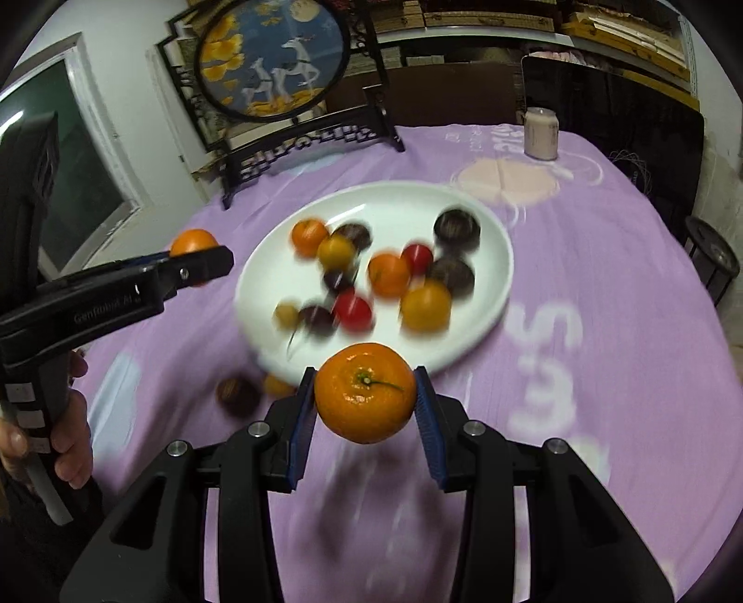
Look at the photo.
**Please estimate how far the white plate near 400,212 lies from the orange near 365,386. I need it in cm. No need to be exact.**
26 centimeters

**How much jaw opening does the orange near 365,386 require, in cm? No need to be exact.**
4 centimeters

**I want to know how far the white plate is from the camera. I need it in cm. No need to be exact.**
32 centimeters

**Compute the depth of the orange near 365,386 in camera coordinates. I need it in cm. No need to be exact.**
9 centimeters

